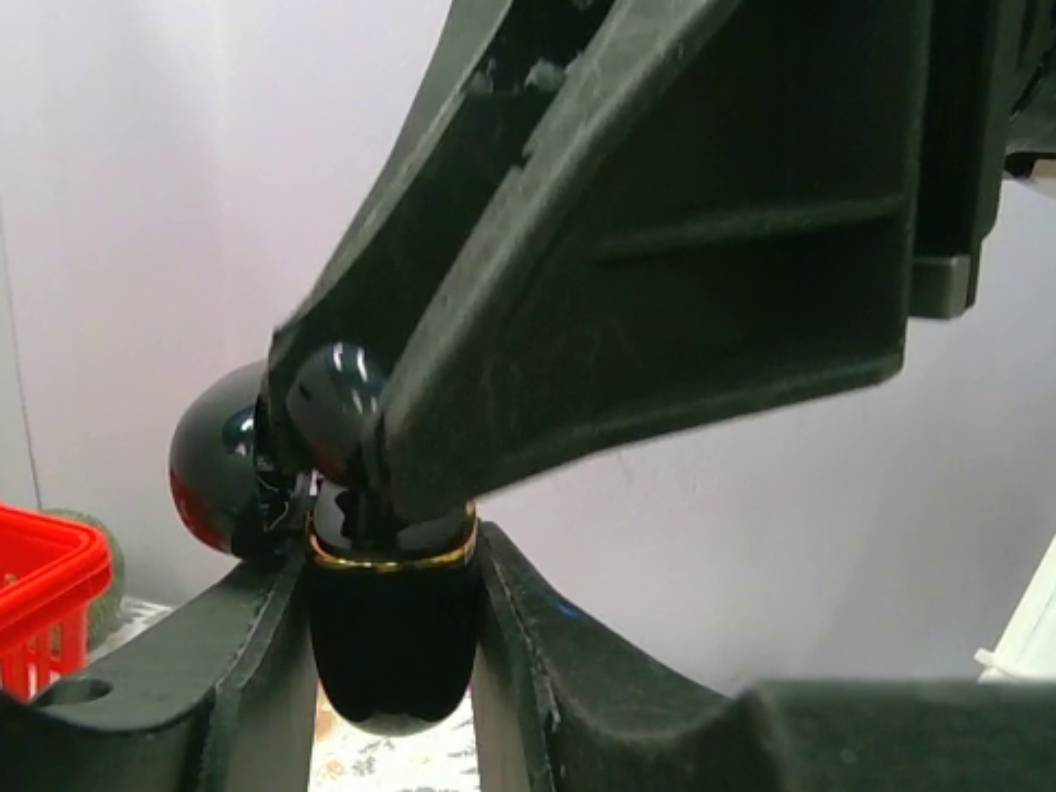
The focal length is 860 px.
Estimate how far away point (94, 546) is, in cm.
41.9
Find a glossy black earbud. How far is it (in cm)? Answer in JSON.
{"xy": [234, 498], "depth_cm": 9.8}
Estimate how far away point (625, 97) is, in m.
0.094
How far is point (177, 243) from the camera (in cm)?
75.3
